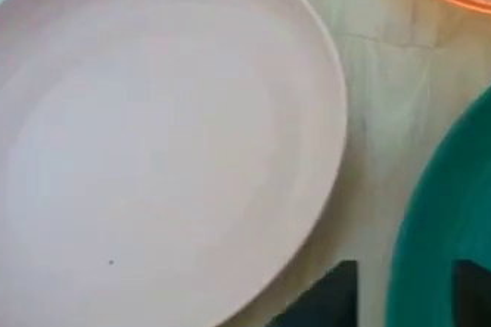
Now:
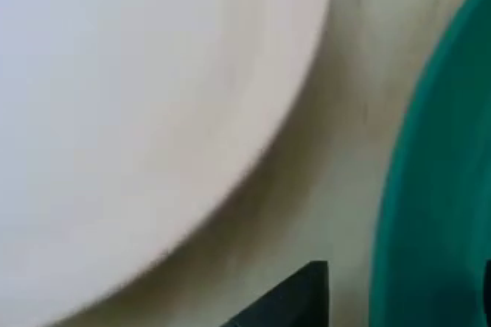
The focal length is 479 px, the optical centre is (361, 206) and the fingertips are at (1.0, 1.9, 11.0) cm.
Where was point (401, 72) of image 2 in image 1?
[395, 172]
